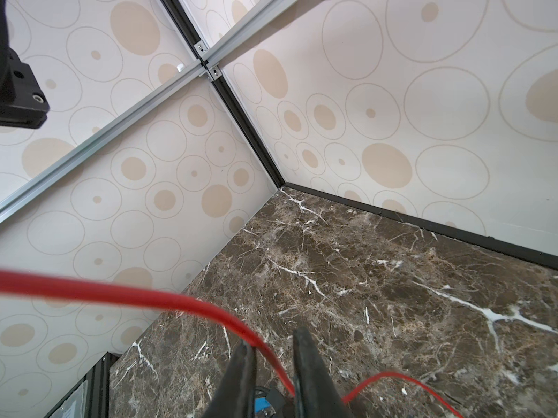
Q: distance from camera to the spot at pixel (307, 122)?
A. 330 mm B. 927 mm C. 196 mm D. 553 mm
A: D. 553 mm
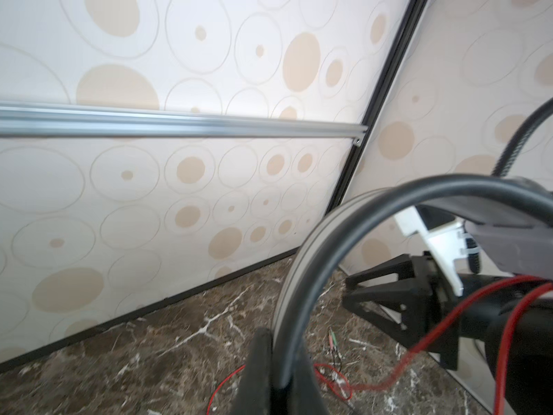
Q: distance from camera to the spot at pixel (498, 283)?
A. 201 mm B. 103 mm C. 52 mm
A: A. 201 mm
